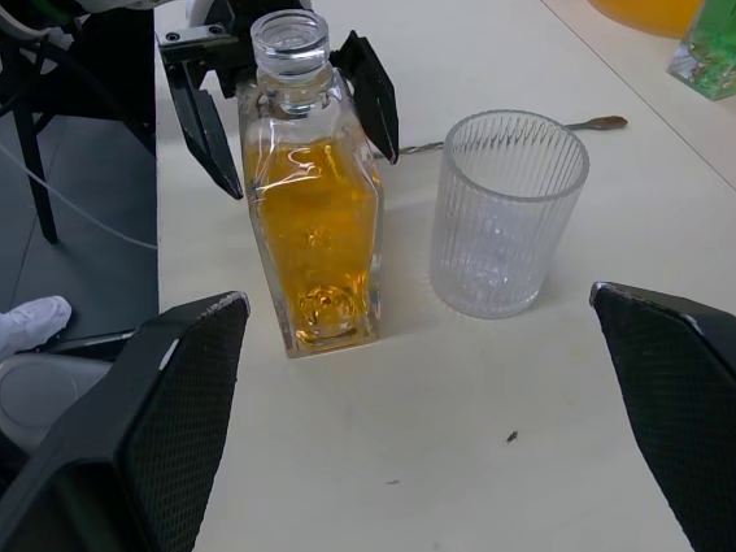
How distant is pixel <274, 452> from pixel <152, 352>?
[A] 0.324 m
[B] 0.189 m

[B]

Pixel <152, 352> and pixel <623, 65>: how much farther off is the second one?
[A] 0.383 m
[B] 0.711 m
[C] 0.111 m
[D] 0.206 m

[A]

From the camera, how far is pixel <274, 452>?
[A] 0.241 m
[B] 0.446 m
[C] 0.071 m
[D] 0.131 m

[A]

